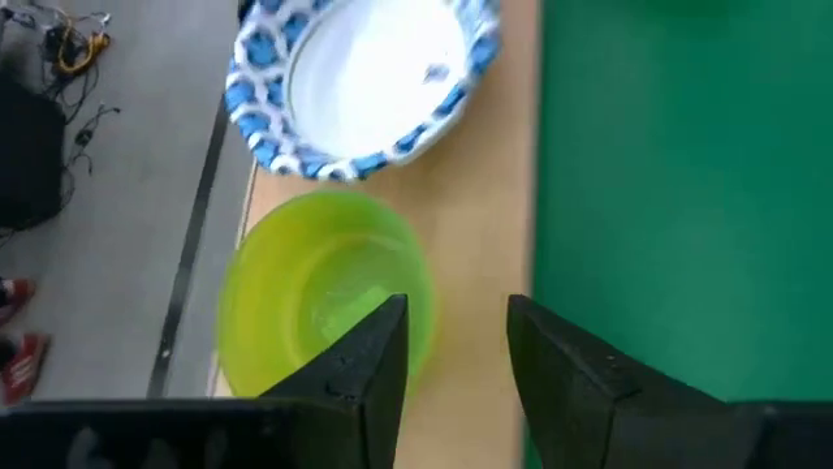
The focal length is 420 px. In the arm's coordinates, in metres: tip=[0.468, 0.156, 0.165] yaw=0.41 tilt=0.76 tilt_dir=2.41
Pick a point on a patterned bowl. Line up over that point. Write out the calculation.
Patterned bowl: at (357, 72)
Where the gripper would land: (538, 350)
Gap right in the image ≈ -0.095 m
Gap up in the image ≈ 0.183 m
Image right, in the arm's axes = (cos(yaw), sin(yaw)) = (cos(0.41), sin(0.41)) = (0.917, 0.399)
Image up, in the arm's axes = (-sin(yaw), cos(yaw)) = (-0.399, 0.917)
Move = gap right * image right + gap up * image up = -0.095 * (0.917, 0.399) + 0.183 * (-0.399, 0.917) = (-0.160, 0.130) m
New position = tip + move = (0.468, 0.156) + (-0.160, 0.130) = (0.308, 0.286) m
Length of the move = sqrt((-0.160)^2 + 0.130^2) = 0.206 m
Lined up before moving (within 0.02 m)? 0.206 >= 0.02, so no
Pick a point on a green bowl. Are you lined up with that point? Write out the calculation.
Green bowl: at (328, 255)
Where the gripper would land: (538, 350)
Gap right in the image ≈ -0.111 m
Gap up in the image ≈ 0.055 m
Image right, in the arm's axes = (cos(yaw), sin(yaw)) = (cos(0.41), sin(0.41)) = (0.917, 0.399)
Image up, in the arm's axes = (-sin(yaw), cos(yaw)) = (-0.399, 0.917)
Move = gap right * image right + gap up * image up = -0.111 * (0.917, 0.399) + 0.055 * (-0.399, 0.917) = (-0.124, 0.006) m
New position = tip + move = (0.468, 0.156) + (-0.124, 0.006) = (0.344, 0.162) m
Length of the move = sqrt((-0.124)^2 + 0.006^2) = 0.124 m
Lined up (within 0.02 m)? 0.124 >= 0.02, so no
